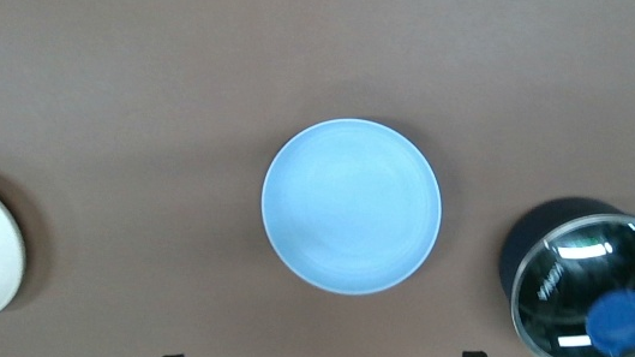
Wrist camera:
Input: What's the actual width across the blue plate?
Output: Roughly 196 millimeters.
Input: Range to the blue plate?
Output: Roughly 523 millimeters.
